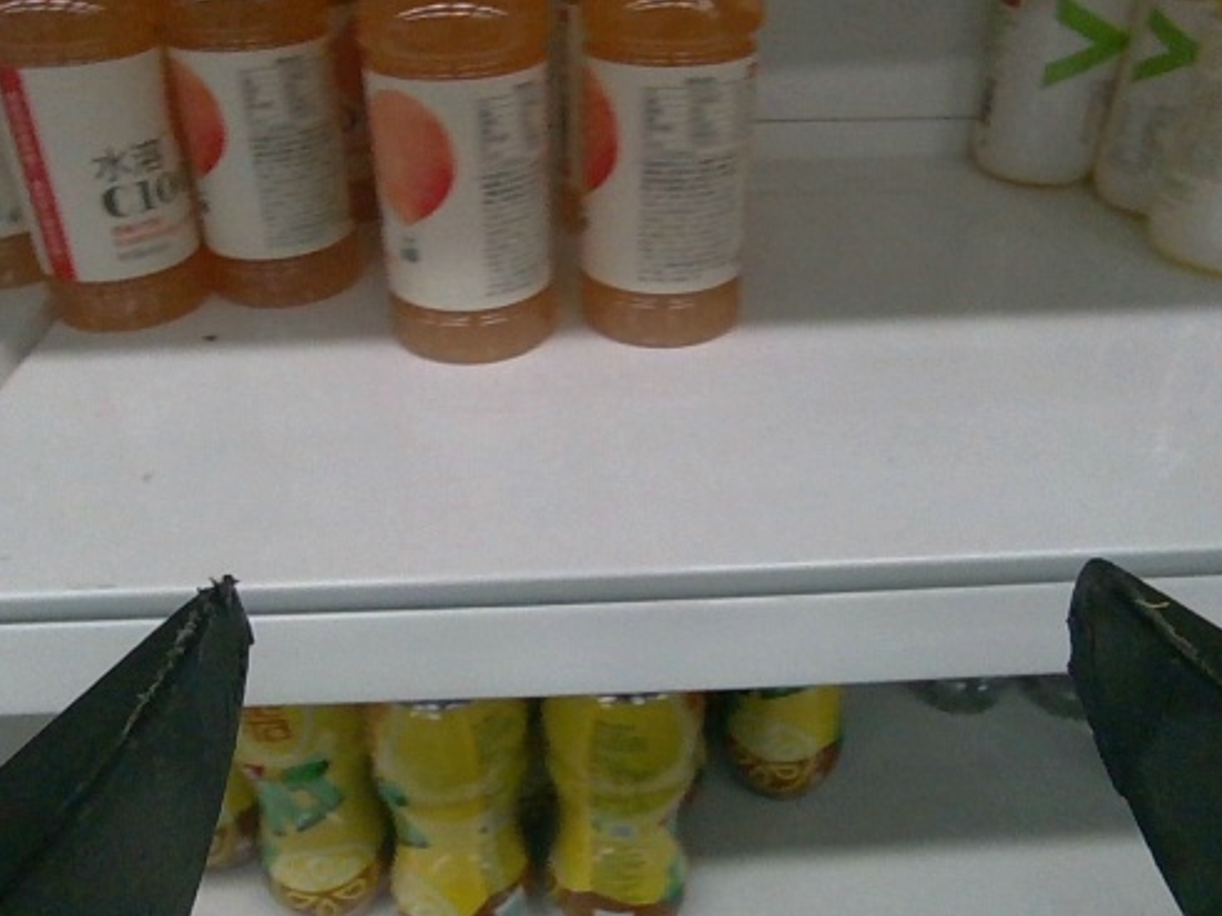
Prompt: How far is the white label seen at (464, 143) from where the picture was taken (mm)?
Response: around 327 mm

Prompt: Can you estimate how wide the white label seen at (464, 143) actually is (mm)?
Response: around 58 mm

